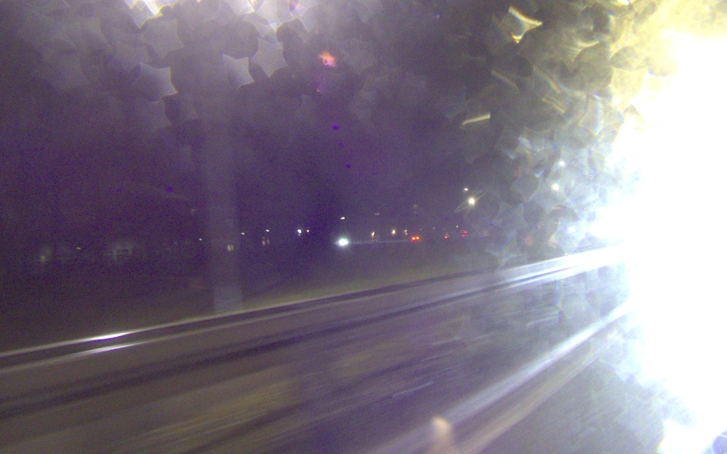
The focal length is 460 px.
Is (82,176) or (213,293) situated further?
(82,176)

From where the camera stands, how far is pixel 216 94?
22.4ft

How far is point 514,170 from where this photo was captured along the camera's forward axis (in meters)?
32.5

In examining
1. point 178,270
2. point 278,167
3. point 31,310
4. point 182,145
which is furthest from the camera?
point 182,145

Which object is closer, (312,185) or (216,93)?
(216,93)

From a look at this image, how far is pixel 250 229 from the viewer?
7641 cm

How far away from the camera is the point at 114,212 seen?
1740 inches

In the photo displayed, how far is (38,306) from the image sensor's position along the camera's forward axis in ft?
89.6

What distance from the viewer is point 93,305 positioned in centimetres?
2503

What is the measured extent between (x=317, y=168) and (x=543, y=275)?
71.8 metres

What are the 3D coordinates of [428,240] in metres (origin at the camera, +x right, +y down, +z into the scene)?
(4.58, 0.90, 32.80)

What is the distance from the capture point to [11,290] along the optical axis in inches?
1380

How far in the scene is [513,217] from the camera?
3287 cm

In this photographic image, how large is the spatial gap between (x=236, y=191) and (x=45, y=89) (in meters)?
26.2

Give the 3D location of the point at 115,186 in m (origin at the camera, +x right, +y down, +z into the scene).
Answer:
(-22.58, -3.58, 41.93)

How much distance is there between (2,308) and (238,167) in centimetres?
5091

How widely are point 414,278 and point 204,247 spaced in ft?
197

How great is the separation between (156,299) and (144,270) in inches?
1111

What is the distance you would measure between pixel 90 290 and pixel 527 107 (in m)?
34.3

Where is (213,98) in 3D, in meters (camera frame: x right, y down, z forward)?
(-2.24, -1.84, 6.83)

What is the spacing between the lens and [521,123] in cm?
3207

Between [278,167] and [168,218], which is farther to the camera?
[278,167]

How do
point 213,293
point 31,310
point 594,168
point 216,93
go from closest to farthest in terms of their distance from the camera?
point 216,93 < point 213,293 < point 31,310 < point 594,168
